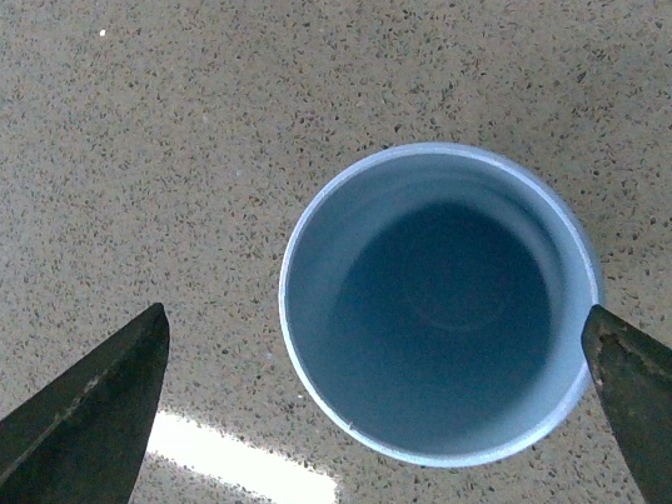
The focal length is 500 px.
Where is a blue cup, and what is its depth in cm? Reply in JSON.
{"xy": [442, 275], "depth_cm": 21.9}
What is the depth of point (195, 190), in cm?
26.3
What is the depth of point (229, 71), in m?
0.26
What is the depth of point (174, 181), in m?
0.27
